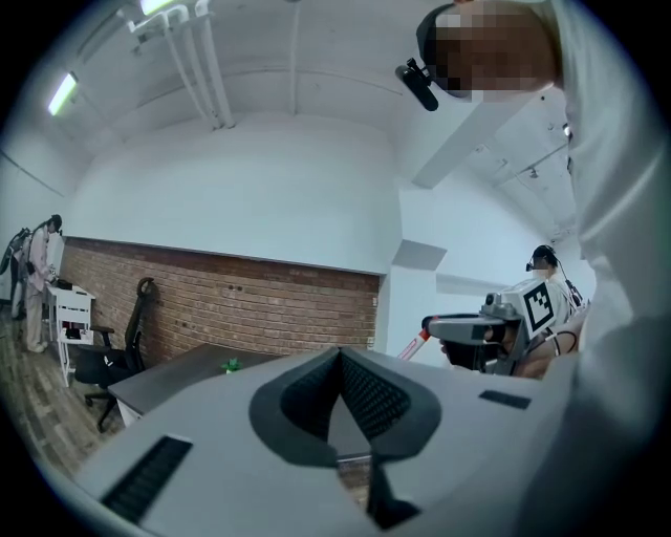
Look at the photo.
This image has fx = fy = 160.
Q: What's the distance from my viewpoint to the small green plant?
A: Approx. 24.2 in
